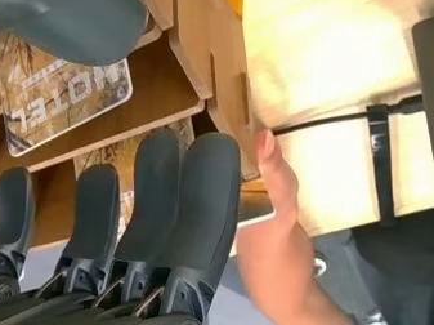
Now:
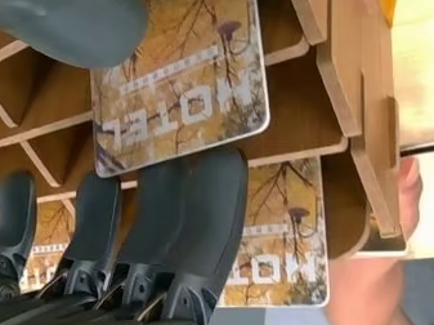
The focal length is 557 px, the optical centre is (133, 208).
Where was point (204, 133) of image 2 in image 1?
[87, 107]
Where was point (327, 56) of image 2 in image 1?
[176, 37]
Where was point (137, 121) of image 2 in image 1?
[37, 107]
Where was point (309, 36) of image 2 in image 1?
[160, 24]
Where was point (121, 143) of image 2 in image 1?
[27, 127]
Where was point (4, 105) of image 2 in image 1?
out of view
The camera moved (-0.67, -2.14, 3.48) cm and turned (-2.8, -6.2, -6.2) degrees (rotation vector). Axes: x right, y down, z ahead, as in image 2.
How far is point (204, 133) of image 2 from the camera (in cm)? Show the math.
Match in image 1: (87, 107)
Lens distortion: small
Corrected for the turn = (87, 107) rotated by (2.8, 6.2, 6.2) degrees = (160, 78)
Parallax in y = 78 - 133 = -55 px
Pixels from centre = 78 - 208 = -130 px
Depth = (focal length · move down - pixels from centre · move ahead) / parallax = (557 · (-2.14) - (-130) · 3.48) / (-55) = (-1191.98 - (-452.4)) / (-55) = -739.58 / (-55) = 13.4 cm
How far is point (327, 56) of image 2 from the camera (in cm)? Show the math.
Match in image 1: (176, 37)
Lens distortion: small
Corrected for the turn = (176, 37) rotated by (2.8, 6.2, 6.2) degrees = (259, 13)
Parallax in x = 259 - 327 = -68 px
Pixels from centre = 259 - 133 = 126 px
Depth = (focal length · move right - pixels from centre · move ahead) / parallax = (557 · (-0.67) - 126 · 3.48) / (-68) = (-373.19 - 438.48) / (-68) = -811.67 / (-68) = 11.9 cm
